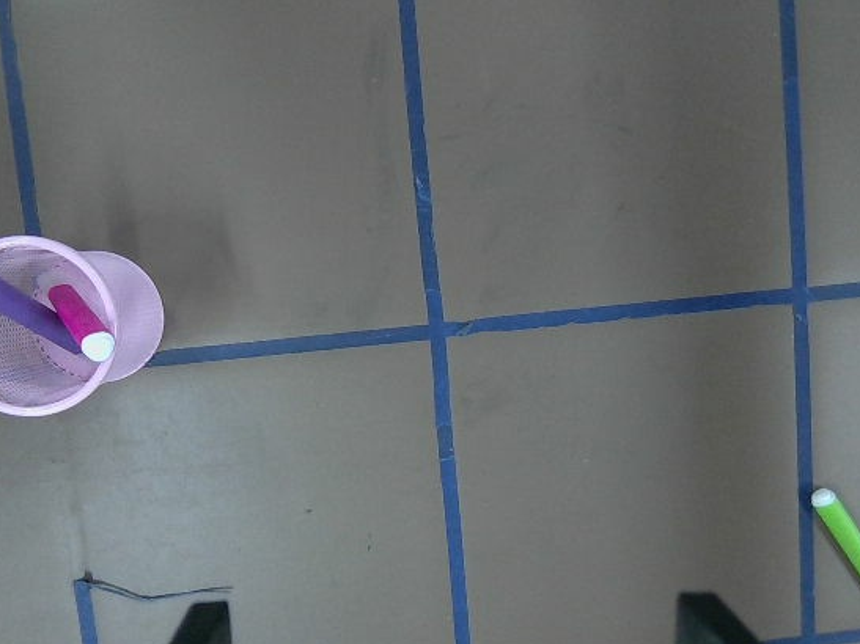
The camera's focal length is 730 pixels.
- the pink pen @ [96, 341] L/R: left
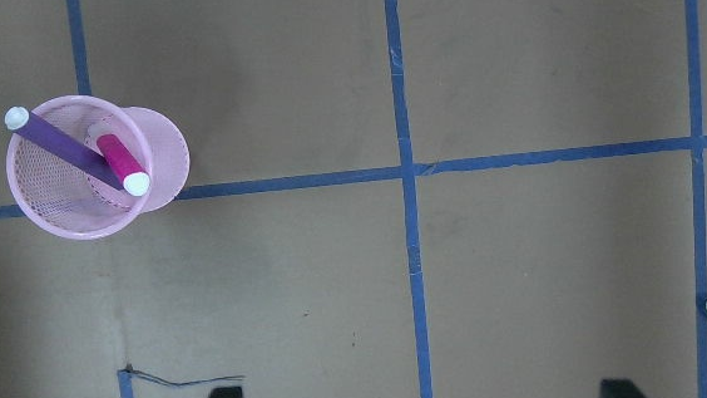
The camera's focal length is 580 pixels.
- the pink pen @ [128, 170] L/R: left
